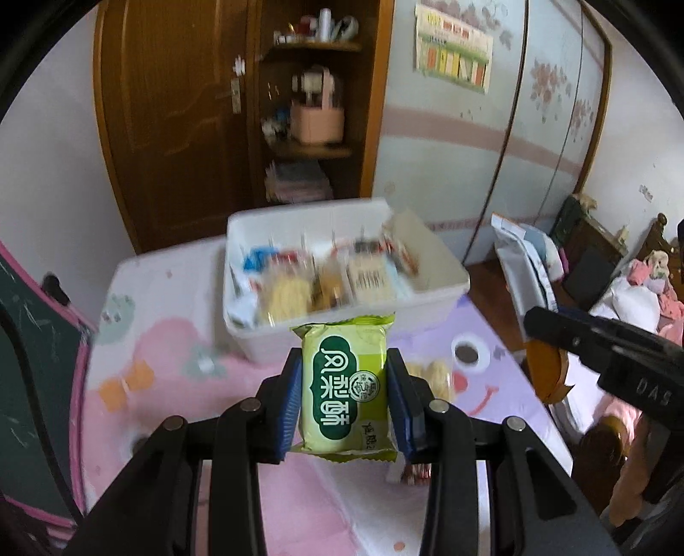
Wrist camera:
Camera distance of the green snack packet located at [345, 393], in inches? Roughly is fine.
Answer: 4
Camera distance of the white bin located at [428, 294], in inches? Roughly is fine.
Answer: 12
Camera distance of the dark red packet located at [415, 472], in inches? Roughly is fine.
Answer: 9
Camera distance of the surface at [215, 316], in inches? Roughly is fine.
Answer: 15
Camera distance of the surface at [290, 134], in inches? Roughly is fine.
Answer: 40
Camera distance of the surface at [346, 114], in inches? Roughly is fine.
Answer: 34
